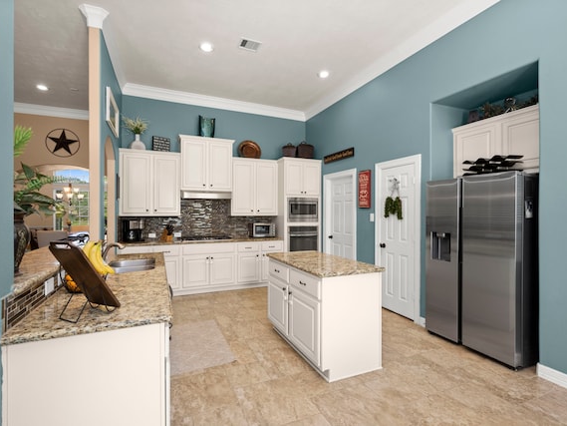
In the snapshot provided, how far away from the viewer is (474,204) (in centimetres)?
273

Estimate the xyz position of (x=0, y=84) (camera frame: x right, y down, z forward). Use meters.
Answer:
(-1.14, -0.52, 1.14)

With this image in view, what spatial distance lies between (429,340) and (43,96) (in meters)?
6.79

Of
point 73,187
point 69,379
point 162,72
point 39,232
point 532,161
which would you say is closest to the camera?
point 69,379

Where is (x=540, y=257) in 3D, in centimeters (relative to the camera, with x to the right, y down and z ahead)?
(207, 36, 237)

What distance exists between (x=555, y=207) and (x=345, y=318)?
1.84 m

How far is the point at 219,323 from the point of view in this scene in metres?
3.41

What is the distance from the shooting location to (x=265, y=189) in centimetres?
536

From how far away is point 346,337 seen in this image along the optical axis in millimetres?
2323

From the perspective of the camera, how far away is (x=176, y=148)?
506 centimetres

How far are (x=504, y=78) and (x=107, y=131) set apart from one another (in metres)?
4.13

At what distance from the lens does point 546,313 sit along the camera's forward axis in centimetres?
233

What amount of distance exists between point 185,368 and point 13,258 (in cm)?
165

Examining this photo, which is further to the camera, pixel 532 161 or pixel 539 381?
pixel 532 161

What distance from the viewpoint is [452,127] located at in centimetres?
348

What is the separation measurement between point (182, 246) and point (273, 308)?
6.95 feet

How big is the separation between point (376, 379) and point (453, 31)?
11.4ft

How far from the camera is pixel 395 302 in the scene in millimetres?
3819

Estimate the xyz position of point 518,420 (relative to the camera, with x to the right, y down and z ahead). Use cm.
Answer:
(148, 131, 186)

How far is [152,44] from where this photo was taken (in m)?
3.52

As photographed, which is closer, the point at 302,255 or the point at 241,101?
the point at 302,255

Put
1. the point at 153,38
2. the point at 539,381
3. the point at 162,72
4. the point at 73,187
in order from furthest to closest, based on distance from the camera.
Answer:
the point at 73,187, the point at 162,72, the point at 153,38, the point at 539,381

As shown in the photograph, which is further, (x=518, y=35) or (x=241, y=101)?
(x=241, y=101)
